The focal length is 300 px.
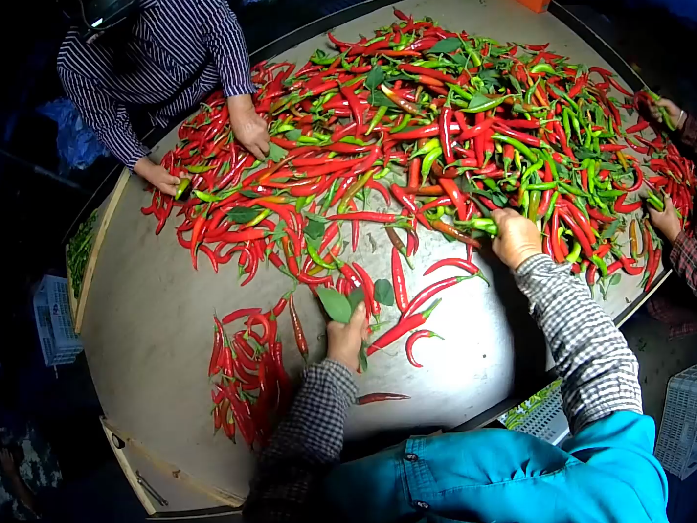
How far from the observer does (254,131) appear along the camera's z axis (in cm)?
62.8

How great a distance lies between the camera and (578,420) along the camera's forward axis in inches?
8.61

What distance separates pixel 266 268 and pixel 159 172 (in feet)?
1.227

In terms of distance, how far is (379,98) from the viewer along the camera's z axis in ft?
1.906

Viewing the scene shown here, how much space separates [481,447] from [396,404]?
31.0cm

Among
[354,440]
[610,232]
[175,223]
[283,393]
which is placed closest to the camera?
[610,232]

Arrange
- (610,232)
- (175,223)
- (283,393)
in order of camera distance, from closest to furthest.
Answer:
(610,232) < (283,393) < (175,223)

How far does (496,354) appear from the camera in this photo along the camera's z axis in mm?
516

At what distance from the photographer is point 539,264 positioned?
372mm

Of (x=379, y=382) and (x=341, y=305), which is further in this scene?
(x=379, y=382)

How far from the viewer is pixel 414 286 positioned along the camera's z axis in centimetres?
57.7

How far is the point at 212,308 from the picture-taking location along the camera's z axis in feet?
2.200

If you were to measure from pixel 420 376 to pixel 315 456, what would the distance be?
28.2 cm

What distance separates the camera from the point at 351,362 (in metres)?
0.459

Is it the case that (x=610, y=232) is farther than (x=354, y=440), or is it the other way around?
(x=354, y=440)

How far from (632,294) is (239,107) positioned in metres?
0.992

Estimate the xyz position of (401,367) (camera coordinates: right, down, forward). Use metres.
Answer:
(0.101, 0.208, 0.558)

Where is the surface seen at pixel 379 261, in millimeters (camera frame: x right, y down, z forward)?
(62, 0, 610)

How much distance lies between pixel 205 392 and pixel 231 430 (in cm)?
11.2

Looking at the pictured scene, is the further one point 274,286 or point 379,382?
point 274,286

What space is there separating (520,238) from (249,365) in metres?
0.593

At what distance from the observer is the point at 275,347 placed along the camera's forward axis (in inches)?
23.99

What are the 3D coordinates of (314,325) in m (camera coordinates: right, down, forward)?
(-0.072, 0.132, 0.616)
